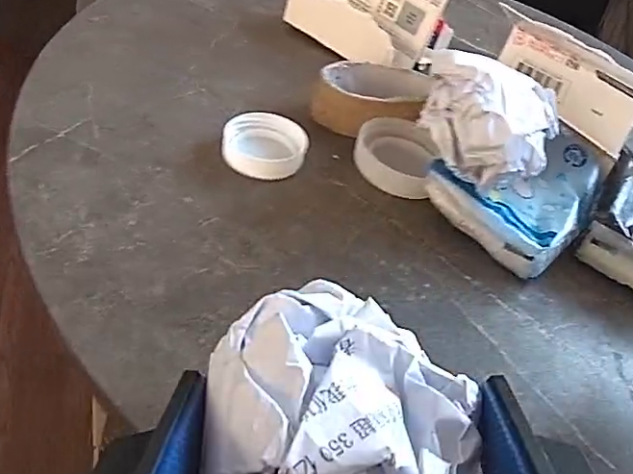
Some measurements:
Compute the norm of the vector from the brown tape roll seen at (344, 109) to the white lid seen at (264, 148).
4.0 cm.

Checking: how far is the brown tape roll seen at (344, 109) from my camera right now?
24.0 cm.

Could you tell me the width of the white lid seen at (264, 148)?
3.3 cm.

